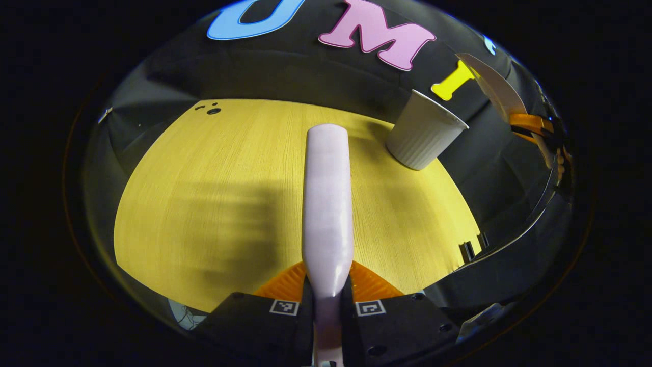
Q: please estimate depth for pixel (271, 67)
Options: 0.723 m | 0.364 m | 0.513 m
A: 0.364 m
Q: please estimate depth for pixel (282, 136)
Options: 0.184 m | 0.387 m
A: 0.387 m
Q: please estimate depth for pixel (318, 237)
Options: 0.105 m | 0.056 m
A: 0.105 m
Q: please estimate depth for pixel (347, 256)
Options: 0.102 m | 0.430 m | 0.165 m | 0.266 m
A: 0.102 m
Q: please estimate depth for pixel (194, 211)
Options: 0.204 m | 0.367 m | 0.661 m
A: 0.204 m
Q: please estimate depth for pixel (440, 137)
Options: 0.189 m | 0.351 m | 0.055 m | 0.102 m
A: 0.351 m
